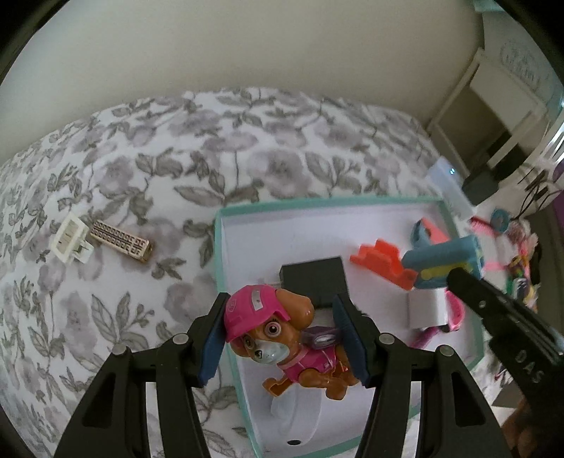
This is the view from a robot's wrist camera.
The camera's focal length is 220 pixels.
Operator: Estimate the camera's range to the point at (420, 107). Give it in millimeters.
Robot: 382mm
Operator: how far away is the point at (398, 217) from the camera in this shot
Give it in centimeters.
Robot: 24.2cm
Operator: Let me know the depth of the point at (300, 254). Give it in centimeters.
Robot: 20.4cm
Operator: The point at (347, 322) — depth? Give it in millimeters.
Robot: 93mm
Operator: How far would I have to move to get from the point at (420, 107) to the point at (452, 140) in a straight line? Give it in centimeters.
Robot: 11.8cm
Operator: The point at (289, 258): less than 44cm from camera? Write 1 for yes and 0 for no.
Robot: 1
